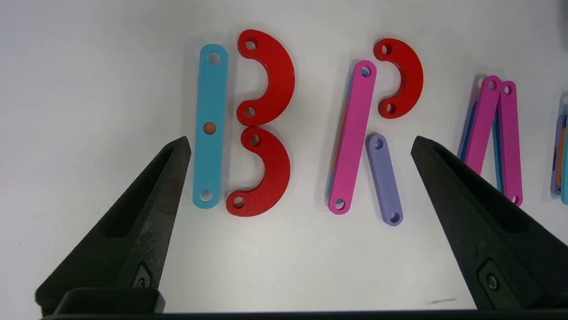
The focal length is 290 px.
Tap the pink strip at [357, 108] on its side nearest the blue strip at [211, 80]. Does it scoot right or left as the camera sees it?
=> Right
Sweeping across the picture rightward, which of the pink strip at [357, 108] or the blue strip at [211, 80] gets touched first?
=> The blue strip
